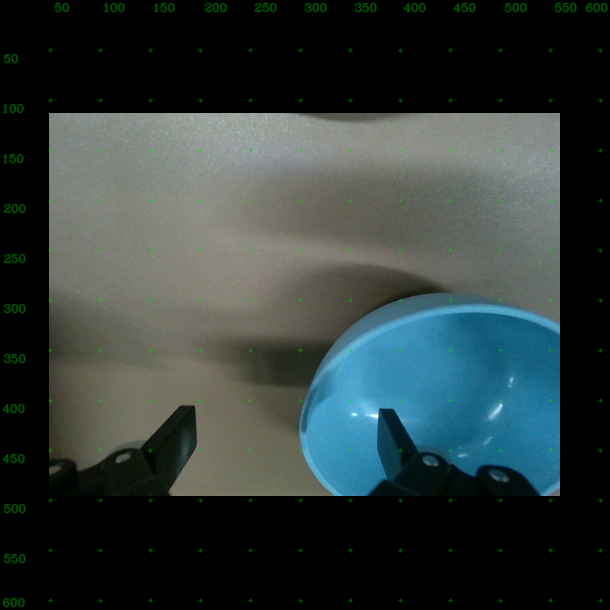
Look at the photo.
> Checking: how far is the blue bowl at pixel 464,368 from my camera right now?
About 7.3 in
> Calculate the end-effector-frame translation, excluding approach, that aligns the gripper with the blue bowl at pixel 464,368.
Right: 4.2 in and up: 0.9 in
